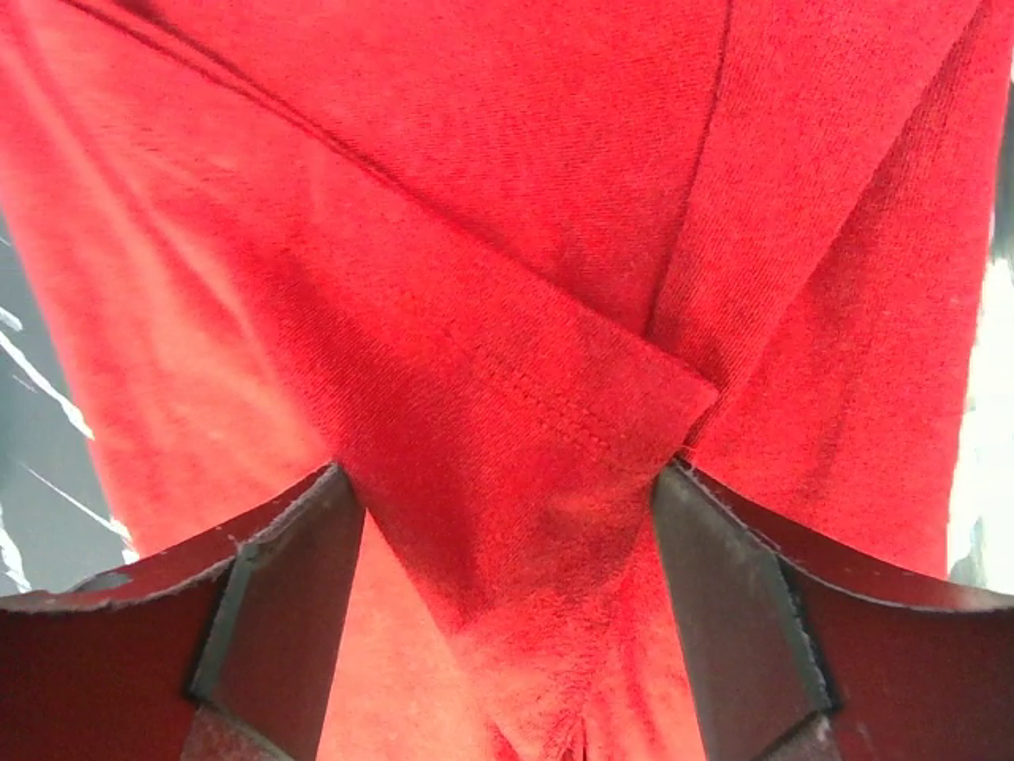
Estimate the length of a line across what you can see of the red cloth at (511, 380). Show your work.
Real size ~ 21.9 cm
Endpoints: (72, 380), (964, 380)
Apparent size = 964 - 72 = 892 px
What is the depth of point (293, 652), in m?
0.101
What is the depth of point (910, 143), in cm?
11.6
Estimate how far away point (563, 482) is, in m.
0.141
